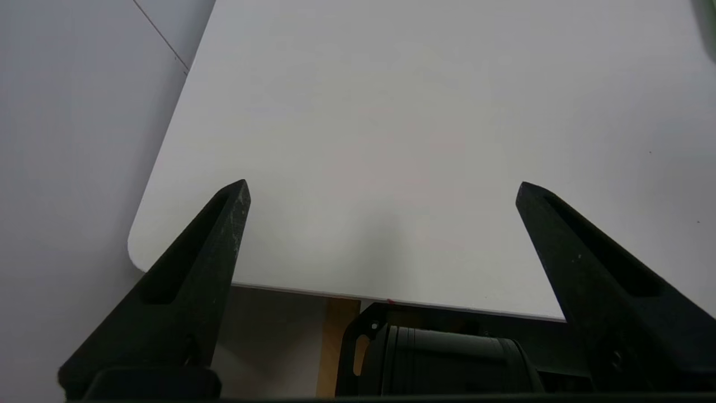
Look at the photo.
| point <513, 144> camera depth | 25.3 centimetres |
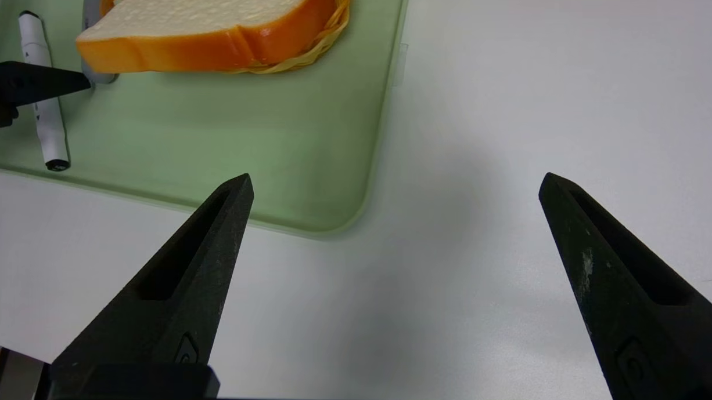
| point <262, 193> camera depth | 26.8 centimetres |
